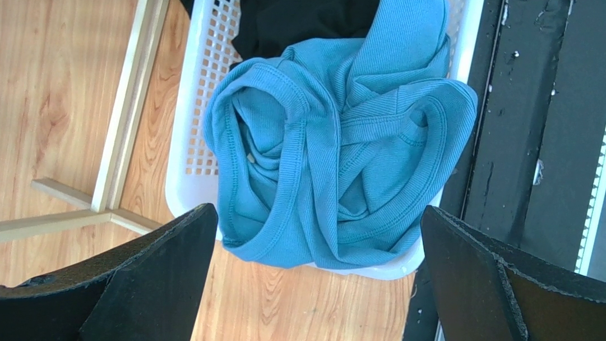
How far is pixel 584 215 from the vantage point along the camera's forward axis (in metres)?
0.356

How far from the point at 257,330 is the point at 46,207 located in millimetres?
374

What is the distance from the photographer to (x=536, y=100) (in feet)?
1.214

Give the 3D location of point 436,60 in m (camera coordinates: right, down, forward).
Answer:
(0.111, -0.091, 0.295)

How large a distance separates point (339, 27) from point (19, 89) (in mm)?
535

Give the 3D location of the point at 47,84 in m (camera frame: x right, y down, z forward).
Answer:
(-0.383, -0.129, 0.561)

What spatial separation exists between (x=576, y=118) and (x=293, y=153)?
299mm

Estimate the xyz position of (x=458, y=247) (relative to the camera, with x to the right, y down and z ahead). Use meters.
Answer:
(0.047, 0.023, 0.107)

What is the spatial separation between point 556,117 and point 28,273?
75.2 cm

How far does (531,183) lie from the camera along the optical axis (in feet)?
1.221

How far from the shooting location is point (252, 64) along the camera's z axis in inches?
10.90

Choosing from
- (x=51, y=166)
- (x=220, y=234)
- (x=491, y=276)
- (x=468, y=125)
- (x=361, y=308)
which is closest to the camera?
(x=491, y=276)

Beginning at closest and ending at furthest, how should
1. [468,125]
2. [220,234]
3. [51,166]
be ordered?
1. [468,125]
2. [220,234]
3. [51,166]

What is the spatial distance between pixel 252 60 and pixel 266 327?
0.340 metres

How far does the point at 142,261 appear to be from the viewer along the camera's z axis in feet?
0.295

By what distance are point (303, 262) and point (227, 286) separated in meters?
0.198

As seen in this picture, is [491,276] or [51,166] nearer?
[491,276]

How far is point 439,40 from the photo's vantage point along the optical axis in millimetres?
301

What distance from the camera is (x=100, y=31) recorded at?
53.2 cm

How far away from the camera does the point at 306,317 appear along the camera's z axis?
1.474 ft

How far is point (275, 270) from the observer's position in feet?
1.509

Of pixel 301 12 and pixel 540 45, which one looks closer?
pixel 301 12

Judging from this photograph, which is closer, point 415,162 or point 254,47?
point 415,162
